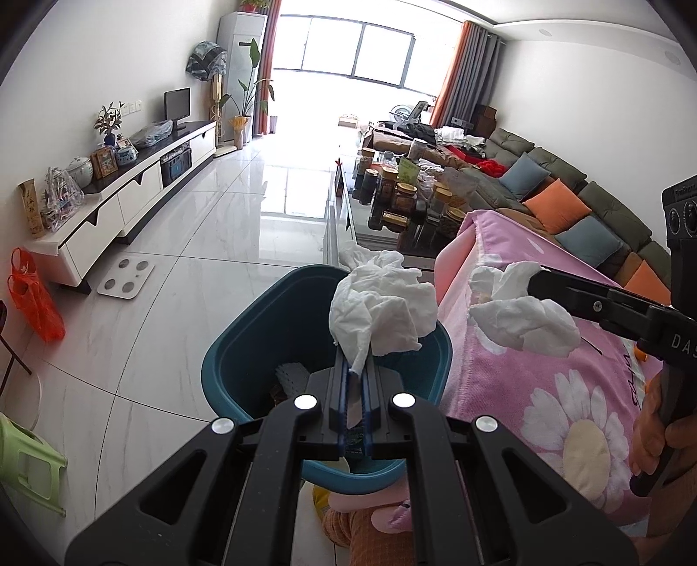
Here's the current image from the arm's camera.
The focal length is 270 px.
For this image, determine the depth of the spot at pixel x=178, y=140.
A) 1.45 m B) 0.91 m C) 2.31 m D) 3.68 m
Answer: A)
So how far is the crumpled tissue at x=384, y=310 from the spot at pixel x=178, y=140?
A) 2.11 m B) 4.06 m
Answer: A)
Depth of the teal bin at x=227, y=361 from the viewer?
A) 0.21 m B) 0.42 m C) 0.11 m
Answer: A)
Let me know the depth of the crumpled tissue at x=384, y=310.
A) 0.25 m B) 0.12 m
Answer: B)
